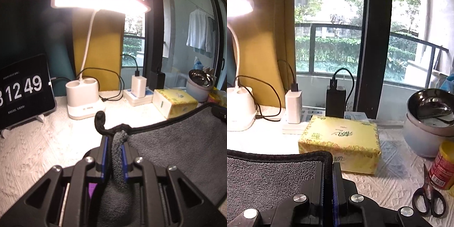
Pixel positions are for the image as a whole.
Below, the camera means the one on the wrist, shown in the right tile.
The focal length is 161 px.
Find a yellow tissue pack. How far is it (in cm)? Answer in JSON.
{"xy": [342, 144], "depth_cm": 22.3}
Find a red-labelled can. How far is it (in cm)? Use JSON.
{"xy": [448, 165], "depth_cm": 18.2}
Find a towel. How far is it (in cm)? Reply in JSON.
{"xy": [230, 188], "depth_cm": 12.2}
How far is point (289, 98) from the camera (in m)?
0.296
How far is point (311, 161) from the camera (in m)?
0.147
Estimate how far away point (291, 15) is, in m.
0.284
